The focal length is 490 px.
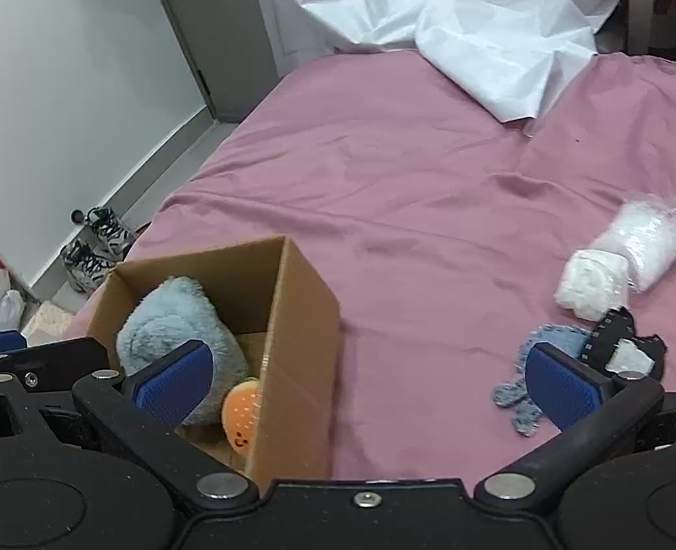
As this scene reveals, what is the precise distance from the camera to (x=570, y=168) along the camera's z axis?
0.40 meters

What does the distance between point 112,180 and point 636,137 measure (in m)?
1.50

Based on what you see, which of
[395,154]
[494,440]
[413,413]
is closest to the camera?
[494,440]

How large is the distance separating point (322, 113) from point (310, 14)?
213mm

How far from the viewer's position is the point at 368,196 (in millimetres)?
460

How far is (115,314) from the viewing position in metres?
0.35

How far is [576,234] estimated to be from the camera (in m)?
0.35

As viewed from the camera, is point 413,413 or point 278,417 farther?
point 413,413

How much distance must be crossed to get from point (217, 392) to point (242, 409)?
0.76 inches

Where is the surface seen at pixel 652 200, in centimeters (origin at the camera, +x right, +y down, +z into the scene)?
(24.1, -5.3, 31.7)

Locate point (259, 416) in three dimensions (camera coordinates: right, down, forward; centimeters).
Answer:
(-3.8, 6.8, 22.8)

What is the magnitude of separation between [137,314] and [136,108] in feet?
4.62

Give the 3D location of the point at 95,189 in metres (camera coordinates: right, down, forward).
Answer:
(-0.786, -0.257, 1.425)

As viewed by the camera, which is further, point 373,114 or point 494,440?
point 373,114

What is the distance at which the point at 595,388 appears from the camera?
9.2cm

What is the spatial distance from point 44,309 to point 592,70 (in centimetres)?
144.3

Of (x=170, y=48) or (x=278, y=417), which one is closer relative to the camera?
(x=278, y=417)

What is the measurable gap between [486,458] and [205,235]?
354mm

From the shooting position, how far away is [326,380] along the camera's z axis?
306mm

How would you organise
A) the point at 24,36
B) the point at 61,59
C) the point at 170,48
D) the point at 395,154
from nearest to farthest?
1. the point at 395,154
2. the point at 24,36
3. the point at 61,59
4. the point at 170,48

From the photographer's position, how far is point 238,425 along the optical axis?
30.2cm

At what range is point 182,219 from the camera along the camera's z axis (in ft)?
1.74

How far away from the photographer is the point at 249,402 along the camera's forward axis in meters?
0.31
